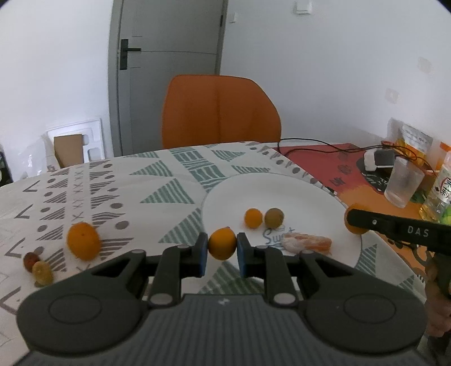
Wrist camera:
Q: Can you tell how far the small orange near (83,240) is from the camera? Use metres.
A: 0.185 metres.
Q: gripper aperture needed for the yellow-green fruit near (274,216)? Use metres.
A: 0.025 metres.
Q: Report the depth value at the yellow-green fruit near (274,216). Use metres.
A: 0.264 metres.
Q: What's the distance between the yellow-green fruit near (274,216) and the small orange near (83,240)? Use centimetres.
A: 23.2 centimetres.
